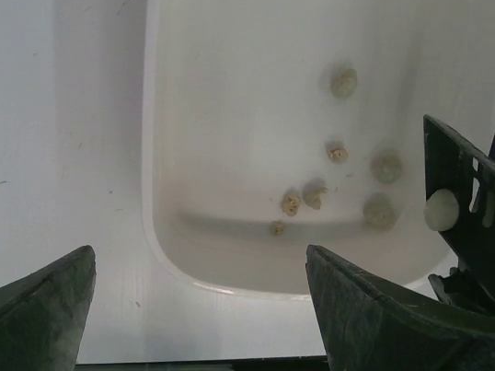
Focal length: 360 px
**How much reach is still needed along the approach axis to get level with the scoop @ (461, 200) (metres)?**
0.06 m

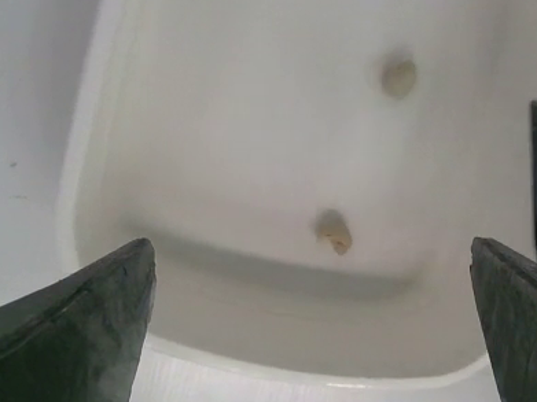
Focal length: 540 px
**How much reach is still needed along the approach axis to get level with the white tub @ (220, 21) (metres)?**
0.25 m

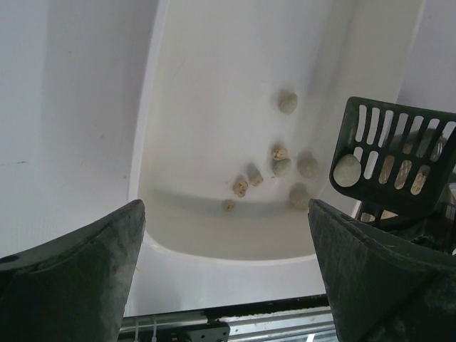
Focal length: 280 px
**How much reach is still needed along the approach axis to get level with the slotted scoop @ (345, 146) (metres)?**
0.12 m

